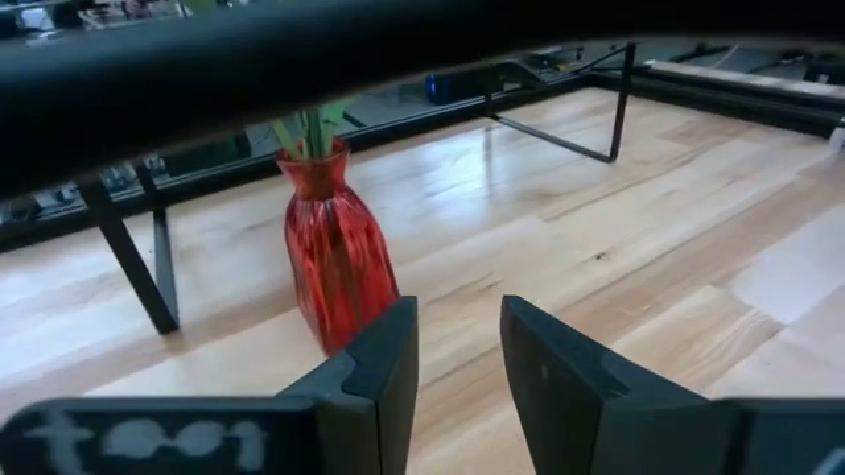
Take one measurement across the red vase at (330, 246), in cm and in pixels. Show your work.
True size: about 5.1 cm
Edges: (289, 257), (382, 233)
Size in the image = sqrt((382 - 289)^2 + (257 - 233)^2) = 96 px
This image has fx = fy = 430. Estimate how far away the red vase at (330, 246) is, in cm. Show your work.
Depth = focal length * true size / size in the image = 430 * 5.1 / 96 = 22.8 cm
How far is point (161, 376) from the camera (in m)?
0.241
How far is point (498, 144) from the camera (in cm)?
49.0
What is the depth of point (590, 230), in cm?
32.9
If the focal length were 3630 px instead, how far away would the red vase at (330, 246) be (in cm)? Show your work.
Depth = focal length * true size / size in the image = 3630 * 5.1 / 96 = 192.8 cm
